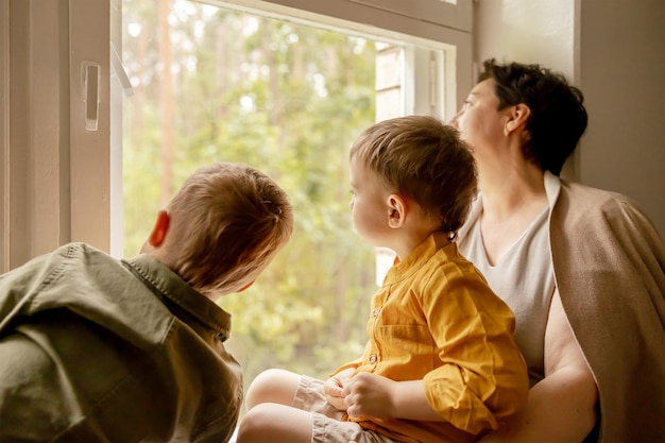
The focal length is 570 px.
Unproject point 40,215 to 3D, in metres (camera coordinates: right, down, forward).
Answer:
(-0.51, -0.01, 1.00)

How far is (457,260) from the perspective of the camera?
1.02 meters

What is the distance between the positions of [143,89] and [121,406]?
1.47 metres

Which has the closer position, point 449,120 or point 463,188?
point 463,188

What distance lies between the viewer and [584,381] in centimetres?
108

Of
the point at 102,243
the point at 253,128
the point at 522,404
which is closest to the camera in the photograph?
the point at 522,404

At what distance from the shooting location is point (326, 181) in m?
2.77

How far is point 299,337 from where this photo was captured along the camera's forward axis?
2.69m

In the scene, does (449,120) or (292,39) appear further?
(292,39)

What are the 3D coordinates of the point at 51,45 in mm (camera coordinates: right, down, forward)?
(-494, -310, 1007)

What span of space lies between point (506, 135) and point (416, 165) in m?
0.46

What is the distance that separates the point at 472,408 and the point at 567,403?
288 millimetres

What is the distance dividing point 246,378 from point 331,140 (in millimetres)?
1415

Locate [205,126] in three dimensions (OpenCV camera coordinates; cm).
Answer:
(-51, -38, 229)

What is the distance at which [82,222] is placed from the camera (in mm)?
1047

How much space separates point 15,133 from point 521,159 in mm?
1068

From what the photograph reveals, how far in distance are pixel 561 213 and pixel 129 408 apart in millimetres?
939

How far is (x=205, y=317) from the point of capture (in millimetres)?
901

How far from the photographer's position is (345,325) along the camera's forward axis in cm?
276

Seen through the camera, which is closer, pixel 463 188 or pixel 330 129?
pixel 463 188

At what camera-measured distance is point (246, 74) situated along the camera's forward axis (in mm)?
2559

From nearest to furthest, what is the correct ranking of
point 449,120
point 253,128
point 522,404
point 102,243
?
1. point 522,404
2. point 102,243
3. point 449,120
4. point 253,128

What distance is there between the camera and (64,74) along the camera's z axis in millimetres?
1023
